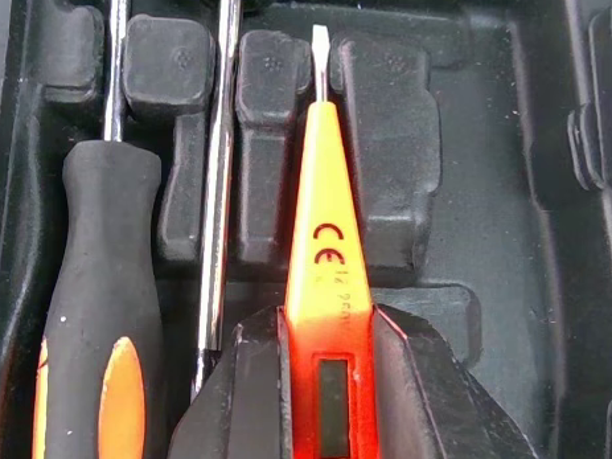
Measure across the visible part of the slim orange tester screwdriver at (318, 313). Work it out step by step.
Real size ≈ 1.6 cm
Endpoints: (283, 314), (373, 312)
Size in the image = √((373 - 283)² + (314 - 312)²) = 90 px
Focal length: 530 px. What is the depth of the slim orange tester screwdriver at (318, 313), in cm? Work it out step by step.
Depth = focal length × real size / size in the image = 530 × 1.6 / 90 = 9.4 cm
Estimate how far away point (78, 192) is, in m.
0.099
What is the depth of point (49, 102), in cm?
10.4
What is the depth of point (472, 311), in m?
0.121
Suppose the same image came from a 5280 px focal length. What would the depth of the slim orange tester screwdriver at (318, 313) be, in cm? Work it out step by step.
Depth = focal length × real size / size in the image = 5280 × 1.6 / 90 = 93.9 cm
